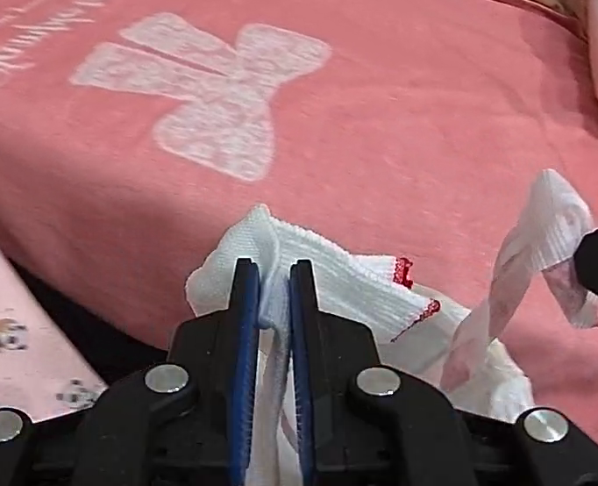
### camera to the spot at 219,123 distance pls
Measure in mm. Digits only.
477

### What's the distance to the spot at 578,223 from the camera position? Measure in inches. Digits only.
5.9

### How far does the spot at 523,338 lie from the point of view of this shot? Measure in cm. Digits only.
43.2

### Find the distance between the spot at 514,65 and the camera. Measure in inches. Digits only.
27.4

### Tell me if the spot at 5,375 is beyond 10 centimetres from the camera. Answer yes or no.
Yes

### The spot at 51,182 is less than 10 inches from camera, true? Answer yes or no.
No

